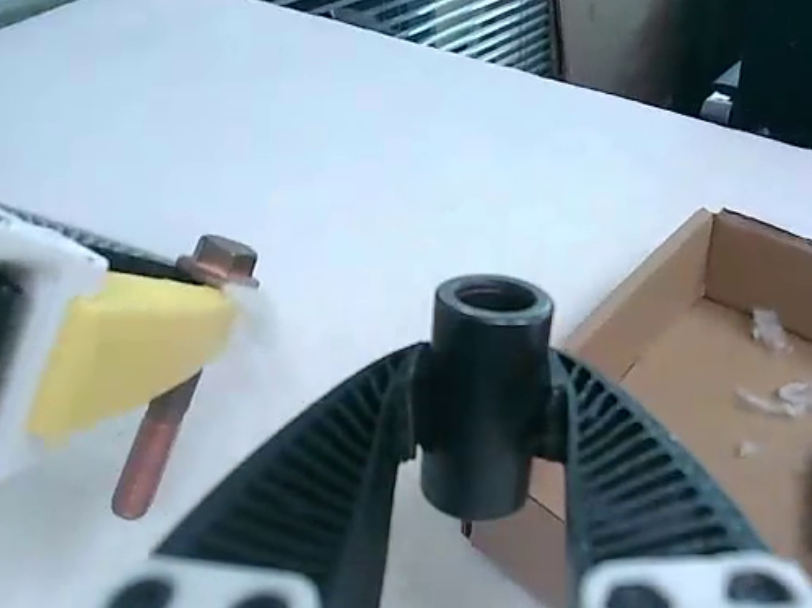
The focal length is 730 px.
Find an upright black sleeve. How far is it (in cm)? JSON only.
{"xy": [488, 329], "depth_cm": 11.9}
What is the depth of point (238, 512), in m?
0.089
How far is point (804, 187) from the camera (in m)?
0.420
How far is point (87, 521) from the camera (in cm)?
23.8
